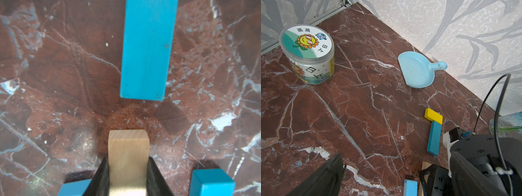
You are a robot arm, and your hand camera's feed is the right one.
For the fingertips to be even with the short yellow block at pixel (433, 113), the arm must advance 242 millimeters.
To center on the short yellow block at pixel (433, 113), the arm must translate right.
